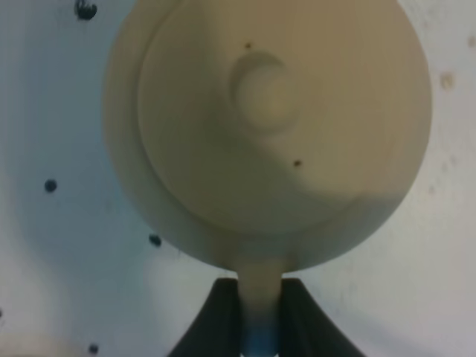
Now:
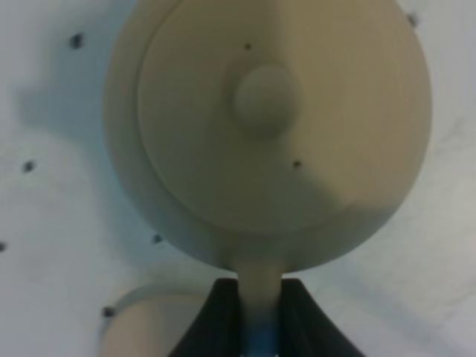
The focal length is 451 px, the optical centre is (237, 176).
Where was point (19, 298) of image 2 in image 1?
out of view
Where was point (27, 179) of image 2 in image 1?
out of view
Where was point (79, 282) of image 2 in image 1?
out of view
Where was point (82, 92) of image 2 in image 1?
out of view
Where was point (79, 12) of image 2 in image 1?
out of view
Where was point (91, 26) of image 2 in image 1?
out of view
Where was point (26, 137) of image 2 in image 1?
out of view
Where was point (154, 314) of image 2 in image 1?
out of view
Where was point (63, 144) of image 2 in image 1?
out of view
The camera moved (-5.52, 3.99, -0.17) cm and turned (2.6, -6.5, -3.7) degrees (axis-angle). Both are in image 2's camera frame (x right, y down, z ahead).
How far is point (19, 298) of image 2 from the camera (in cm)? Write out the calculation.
Same point in image 1: out of view, so can't triangulate
Depth ≈ 29.1 cm
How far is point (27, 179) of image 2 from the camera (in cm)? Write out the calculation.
Same point in image 1: out of view, so can't triangulate
Depth ≈ 26.4 cm
